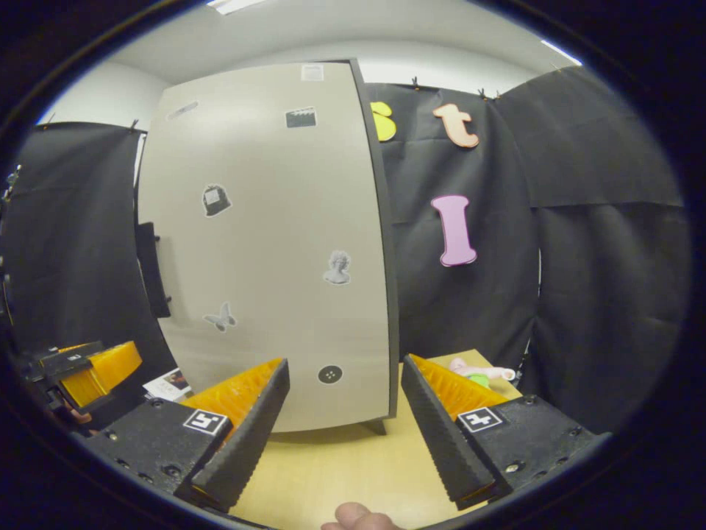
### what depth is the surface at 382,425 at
46.4 cm.

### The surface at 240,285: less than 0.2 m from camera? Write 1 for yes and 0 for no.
0

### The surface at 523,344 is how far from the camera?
Close to 84.3 cm.

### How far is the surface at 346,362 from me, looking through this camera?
It's roughly 32.0 cm from the lens.

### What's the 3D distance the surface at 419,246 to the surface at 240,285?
It comes to 69.0 cm.

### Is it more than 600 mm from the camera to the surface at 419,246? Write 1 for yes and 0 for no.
1

